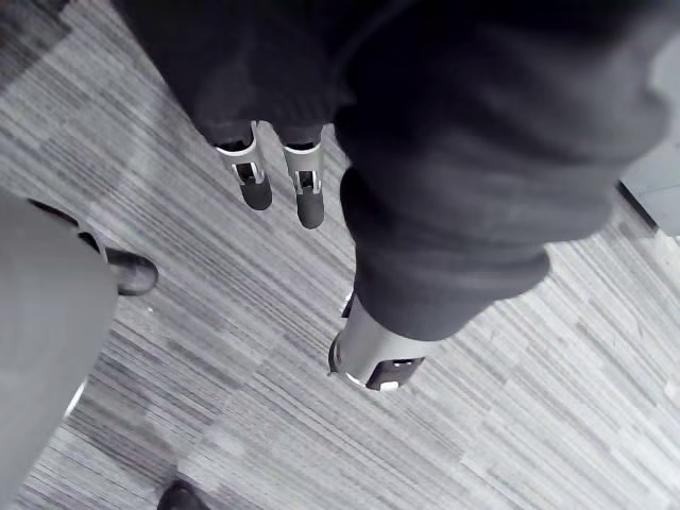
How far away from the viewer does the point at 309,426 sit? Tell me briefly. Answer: Estimated at 23.1 inches.
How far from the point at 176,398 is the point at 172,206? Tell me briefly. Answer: About 12.4 inches, straight-line.
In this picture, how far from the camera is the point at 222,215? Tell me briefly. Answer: Close to 21.2 inches.
